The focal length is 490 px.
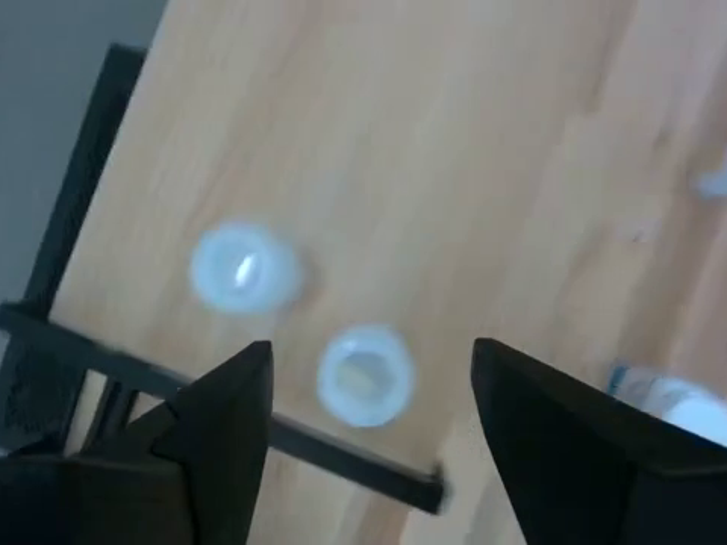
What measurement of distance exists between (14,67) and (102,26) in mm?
251

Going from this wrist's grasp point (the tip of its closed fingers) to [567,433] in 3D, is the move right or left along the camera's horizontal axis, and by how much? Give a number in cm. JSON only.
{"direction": "right", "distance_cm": 2.7}

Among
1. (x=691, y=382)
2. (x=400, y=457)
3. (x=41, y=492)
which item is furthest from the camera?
(x=691, y=382)

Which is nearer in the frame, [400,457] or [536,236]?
[400,457]

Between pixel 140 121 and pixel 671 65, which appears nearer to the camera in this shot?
pixel 140 121

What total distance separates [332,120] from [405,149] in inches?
1.44

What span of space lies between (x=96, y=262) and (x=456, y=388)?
17.9cm

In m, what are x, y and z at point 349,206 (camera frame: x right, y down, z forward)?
(-0.007, -0.030, 0.227)

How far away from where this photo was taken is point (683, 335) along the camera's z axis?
36.2 cm

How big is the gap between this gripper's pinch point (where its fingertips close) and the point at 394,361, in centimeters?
10.7

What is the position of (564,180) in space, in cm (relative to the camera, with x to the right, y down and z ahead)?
(14.6, -6.7, 37.0)

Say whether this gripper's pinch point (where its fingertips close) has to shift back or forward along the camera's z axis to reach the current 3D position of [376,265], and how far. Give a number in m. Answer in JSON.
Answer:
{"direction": "forward", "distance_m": 0.115}

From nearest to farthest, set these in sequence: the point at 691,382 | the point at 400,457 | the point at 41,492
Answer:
the point at 41,492 → the point at 400,457 → the point at 691,382

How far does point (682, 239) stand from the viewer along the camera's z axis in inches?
14.39

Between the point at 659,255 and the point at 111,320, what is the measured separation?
36.2 centimetres

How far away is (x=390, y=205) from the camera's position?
0.226 m

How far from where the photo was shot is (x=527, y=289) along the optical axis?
1.205 ft

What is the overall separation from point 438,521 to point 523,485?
0.314 meters

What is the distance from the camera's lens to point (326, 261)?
226 mm

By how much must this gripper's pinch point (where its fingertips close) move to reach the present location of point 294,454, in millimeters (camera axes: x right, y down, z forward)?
(-29, 51, 79)

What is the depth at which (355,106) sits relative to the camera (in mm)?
229

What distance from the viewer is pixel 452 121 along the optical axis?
0.746ft

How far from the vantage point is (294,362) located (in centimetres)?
22.3

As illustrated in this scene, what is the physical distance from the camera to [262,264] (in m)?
0.165

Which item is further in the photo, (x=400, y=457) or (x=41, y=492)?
(x=400, y=457)

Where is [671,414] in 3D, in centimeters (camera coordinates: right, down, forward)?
(16.8, 7.8, 27.9)

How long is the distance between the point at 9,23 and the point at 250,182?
1404 mm
